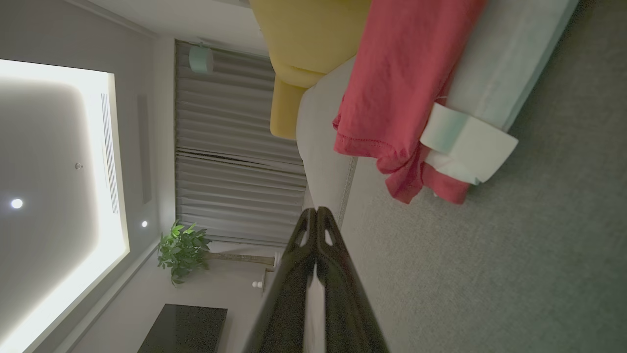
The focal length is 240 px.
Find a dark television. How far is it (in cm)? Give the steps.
Pixel: (186, 330)
Endpoints: (151, 328), (222, 328)
Size in pixels = 222 − 151 = 71 px
Real size ≈ 71.4 cm
Distance from the camera = focal length × real size ÷ size in pixels = 240 × 71.4 ÷ 71 = 241.4 cm
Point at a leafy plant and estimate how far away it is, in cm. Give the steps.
Pixel: (183, 248)
Endpoints: (158, 262), (205, 237)
Size in pixels = √((205 − 158)² + (262 − 237)²) = 53 px
Real size ≈ 70.4 cm
Distance from the camera = focal length × real size ÷ size in pixels = 240 × 70.4 ÷ 53 = 318.8 cm
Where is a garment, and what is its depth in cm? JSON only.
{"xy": [417, 32], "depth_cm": 14.9}
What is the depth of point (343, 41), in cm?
66.3
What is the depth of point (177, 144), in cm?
357.4
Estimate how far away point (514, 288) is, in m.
0.121
